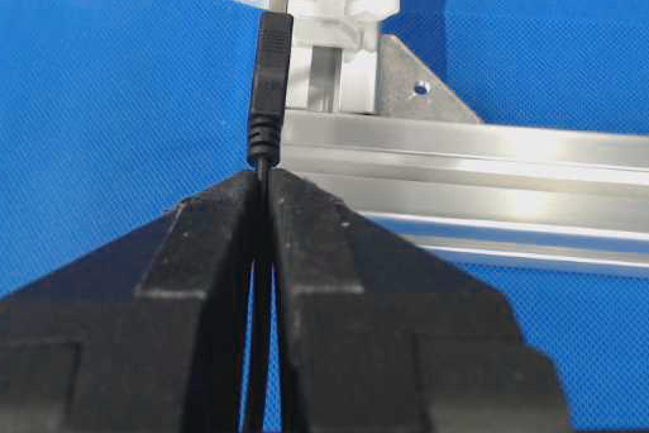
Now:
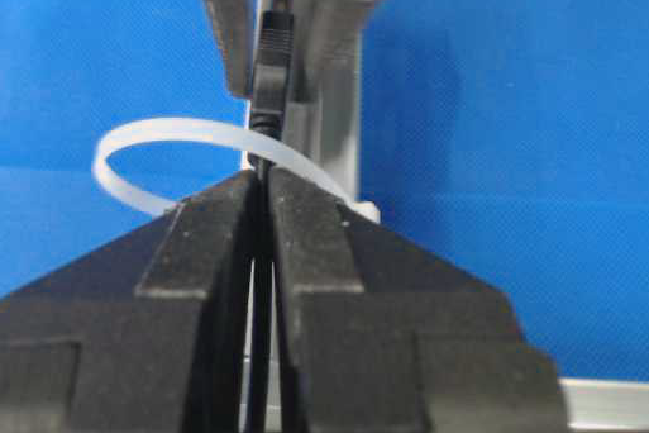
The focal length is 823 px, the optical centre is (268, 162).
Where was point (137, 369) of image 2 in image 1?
on the gripper
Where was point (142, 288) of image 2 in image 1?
on the gripper
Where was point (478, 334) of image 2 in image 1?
on the gripper
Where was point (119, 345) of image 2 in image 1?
on the gripper
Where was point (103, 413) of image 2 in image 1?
on the gripper
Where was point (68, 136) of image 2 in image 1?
out of view
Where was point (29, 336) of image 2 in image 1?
on the gripper
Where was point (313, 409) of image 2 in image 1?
on the gripper
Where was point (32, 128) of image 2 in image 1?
out of view
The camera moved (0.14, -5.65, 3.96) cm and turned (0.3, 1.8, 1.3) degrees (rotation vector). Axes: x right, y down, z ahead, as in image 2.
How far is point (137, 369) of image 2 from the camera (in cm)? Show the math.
Match in image 1: it moves with the camera, so can't triangulate
Depth ~ 7.1 cm
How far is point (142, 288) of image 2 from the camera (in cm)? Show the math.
Match in image 1: it moves with the camera, so can't triangulate
Depth ~ 8.6 cm
